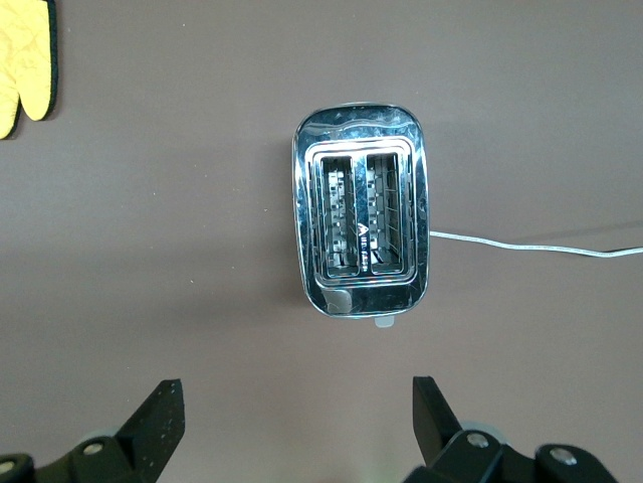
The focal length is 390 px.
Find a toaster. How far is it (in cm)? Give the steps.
Position in the image: (360, 181)
Opposite edges: (358, 103), (365, 316)
Apparent span = √((365 - 358)² + (316 - 103)²) = 213 px
Physical span ≈ 24.6 cm
Distance from the camera = focal length × physical span / apparent span = 390 × 24.6 / 213 = 45.0 cm
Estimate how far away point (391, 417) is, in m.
0.68
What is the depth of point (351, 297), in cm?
46.2
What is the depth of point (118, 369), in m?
0.67
